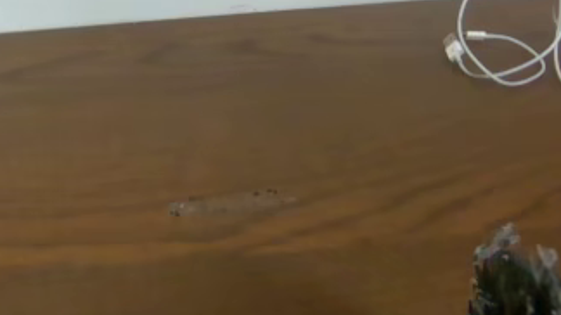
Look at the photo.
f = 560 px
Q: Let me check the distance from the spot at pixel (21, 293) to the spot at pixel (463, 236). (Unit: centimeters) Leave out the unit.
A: 25.4
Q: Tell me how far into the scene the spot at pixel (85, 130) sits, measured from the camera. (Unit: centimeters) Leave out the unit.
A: 42.2
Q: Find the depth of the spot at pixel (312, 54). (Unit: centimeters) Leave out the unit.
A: 53.7
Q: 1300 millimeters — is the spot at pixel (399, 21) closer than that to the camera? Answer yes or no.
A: Yes.
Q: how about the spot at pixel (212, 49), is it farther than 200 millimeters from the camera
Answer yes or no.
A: Yes.
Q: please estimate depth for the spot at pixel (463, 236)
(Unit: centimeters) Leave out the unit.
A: 35.3
